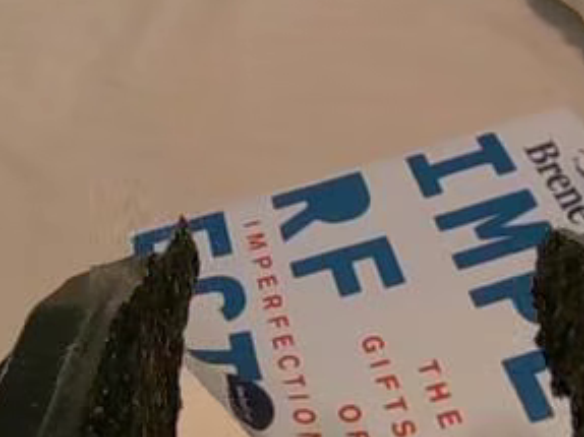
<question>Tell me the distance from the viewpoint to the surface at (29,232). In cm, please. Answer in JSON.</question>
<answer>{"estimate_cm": 37.1}</answer>
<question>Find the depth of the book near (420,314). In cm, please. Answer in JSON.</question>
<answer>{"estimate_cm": 31.8}</answer>
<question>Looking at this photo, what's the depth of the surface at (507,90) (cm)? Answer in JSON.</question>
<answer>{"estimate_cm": 37.3}</answer>
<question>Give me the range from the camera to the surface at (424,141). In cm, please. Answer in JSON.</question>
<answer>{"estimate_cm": 36.5}</answer>
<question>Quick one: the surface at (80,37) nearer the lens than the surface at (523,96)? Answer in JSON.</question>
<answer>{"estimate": false}</answer>
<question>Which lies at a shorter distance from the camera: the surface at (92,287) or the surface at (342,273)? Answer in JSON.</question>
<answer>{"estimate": "surface at (92,287)"}</answer>
